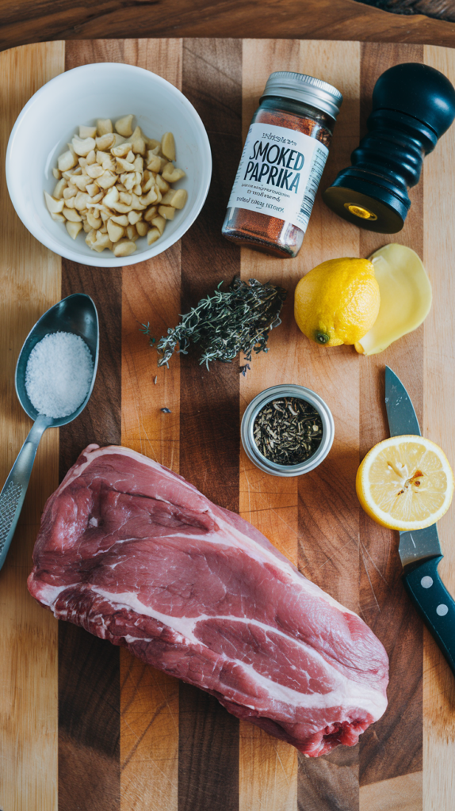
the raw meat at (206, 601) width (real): 10.4 centimetres.
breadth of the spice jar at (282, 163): 5.0 centimetres.
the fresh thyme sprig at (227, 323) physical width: 5.6 centimetres.
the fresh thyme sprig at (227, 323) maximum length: 9.1 centimetres.
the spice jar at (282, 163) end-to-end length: 11.2 centimetres.
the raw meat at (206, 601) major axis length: 24.3 centimetres.
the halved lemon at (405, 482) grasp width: 6.2 centimetres.
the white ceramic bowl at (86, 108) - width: 13.1 centimetres.
